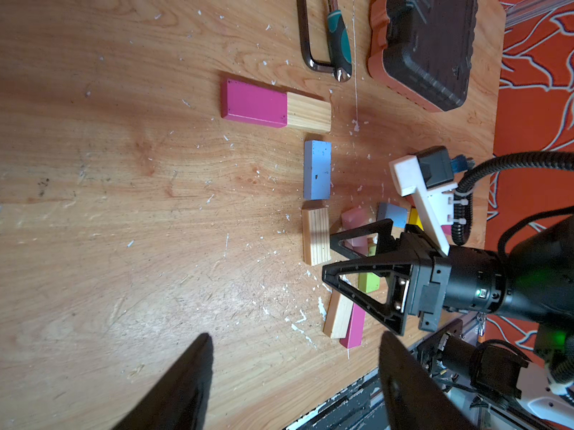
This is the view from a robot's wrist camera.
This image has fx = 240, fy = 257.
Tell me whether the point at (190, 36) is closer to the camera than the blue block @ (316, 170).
yes

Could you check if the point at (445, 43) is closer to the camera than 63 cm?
yes

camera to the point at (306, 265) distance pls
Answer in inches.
around 11.1 in

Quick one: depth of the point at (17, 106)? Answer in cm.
around 14.4 cm

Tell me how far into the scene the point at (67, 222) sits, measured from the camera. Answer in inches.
around 6.4 in

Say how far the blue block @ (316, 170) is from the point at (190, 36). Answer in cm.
around 15.5 cm

